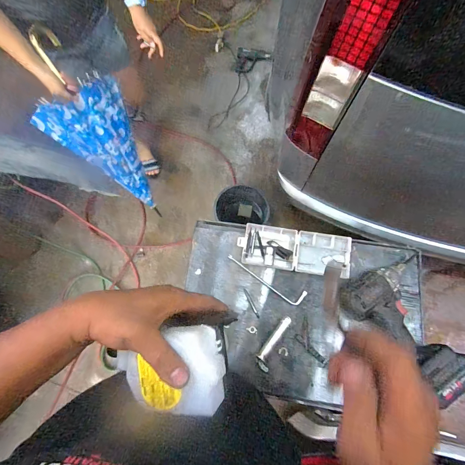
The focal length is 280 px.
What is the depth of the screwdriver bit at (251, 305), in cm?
58.0
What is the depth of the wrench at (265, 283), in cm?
58.8
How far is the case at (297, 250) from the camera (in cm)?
59.7
